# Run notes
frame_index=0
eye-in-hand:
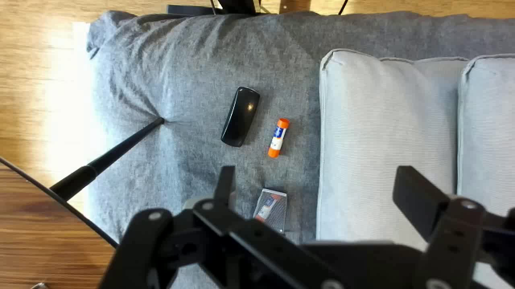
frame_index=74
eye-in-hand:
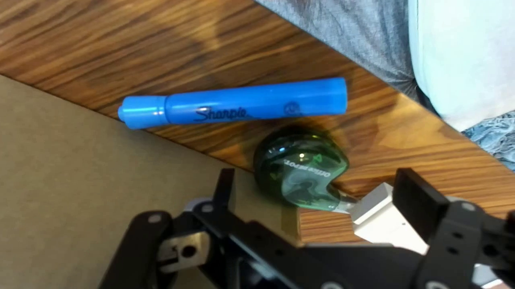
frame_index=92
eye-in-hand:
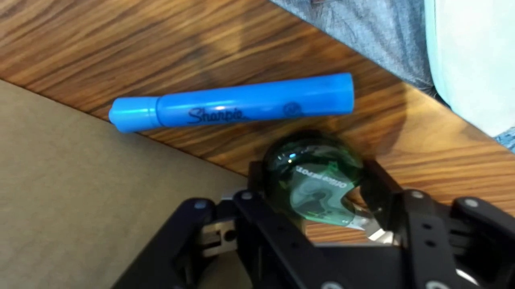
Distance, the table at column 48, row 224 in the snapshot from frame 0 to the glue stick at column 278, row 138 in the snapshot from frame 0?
That's roughly 51.7 centimetres.

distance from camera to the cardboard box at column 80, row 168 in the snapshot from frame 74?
Estimated at 14.2 centimetres.

